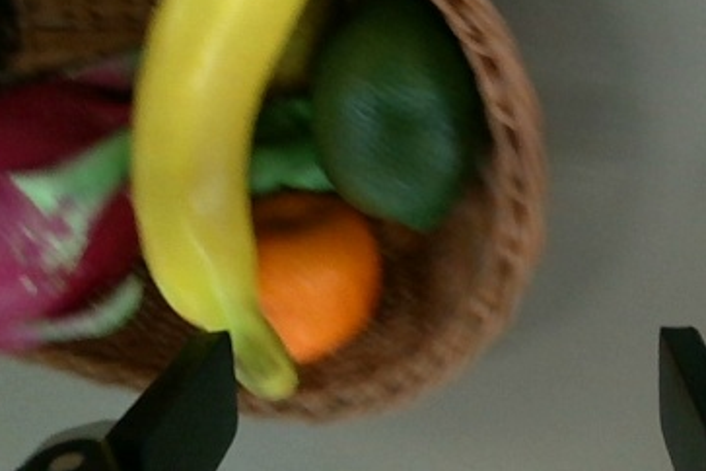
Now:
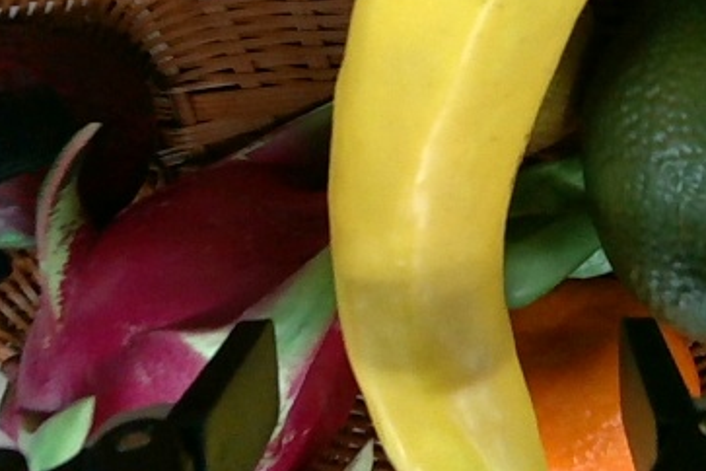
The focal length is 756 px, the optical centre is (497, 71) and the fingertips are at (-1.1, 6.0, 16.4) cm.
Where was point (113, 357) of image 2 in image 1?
out of view
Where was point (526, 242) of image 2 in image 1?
[269, 148]
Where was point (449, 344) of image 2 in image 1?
[203, 187]
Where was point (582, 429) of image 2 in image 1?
[292, 272]
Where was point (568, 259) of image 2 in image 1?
[296, 161]
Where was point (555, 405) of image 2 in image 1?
[276, 257]
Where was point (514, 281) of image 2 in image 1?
[258, 171]
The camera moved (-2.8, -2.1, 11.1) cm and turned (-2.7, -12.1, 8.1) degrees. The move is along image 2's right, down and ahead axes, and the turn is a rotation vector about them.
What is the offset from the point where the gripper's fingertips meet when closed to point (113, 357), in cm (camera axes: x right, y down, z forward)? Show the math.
Match in image 1: out of view, so can't triangulate
Depth ~ 19.1 cm
Right of the camera = (x - centre x) * depth / focal length = (113 - 497) * 19.1 / 756 = -9.7 cm
Down from the camera = (y - centre y) * depth / focal length = (357 - 71) * 19.1 / 756 = 7.2 cm
From the fingertips = (right, down, depth) - fingertips = (-9.7, 7.2, 19.1) - (-1.1, 6.0, 16.4) = (-8.6, 1.2, 2.7) cm
Would the fingertips close on that exact spot? no
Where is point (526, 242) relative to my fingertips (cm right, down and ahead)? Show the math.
Match in image 1: (269, 148)
Lens distortion: small
Without the rotation = (269, 148) rotated by (2.7, 12.1, -8.1) degrees = (445, 129)
Disparity in y = 129 - 242 = -113 px
Pixels from centre = 129 - 71 = 58 px
Depth = (focal length * move down - pixels from centre * move ahead) / disparity = (756 * (-2.1) - 58 * 11.1) / (-113) = (-1587.6 - 643.8) / (-113) = -2231.4 / (-113) = 19.7 cm
Right of the camera = (x - centre x) * depth / focal length = (526 - 497) * 19.7 / 756 = 0.8 cm
Down from the camera = (y - centre y) * depth / focal length = (242 - 71) * 19.7 / 756 = 4.5 cm
From the fingertips = (right, down, depth) - fingertips = (0.8, 4.5, 19.7) - (-1.1, 6.0, 16.4) = (1.9, -1.5, 3.3) cm
Would the fingertips close on that exact spot? no
